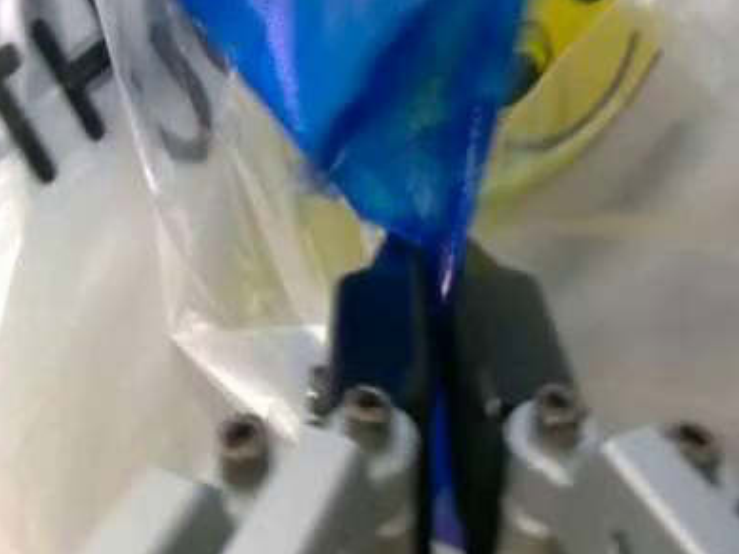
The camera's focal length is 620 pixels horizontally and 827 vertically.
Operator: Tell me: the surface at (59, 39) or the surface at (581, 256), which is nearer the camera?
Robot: the surface at (59, 39)
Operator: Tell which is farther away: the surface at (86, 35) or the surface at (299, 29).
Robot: the surface at (86, 35)
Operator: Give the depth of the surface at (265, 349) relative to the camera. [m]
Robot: 0.213 metres
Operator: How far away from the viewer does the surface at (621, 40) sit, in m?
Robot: 0.214 metres
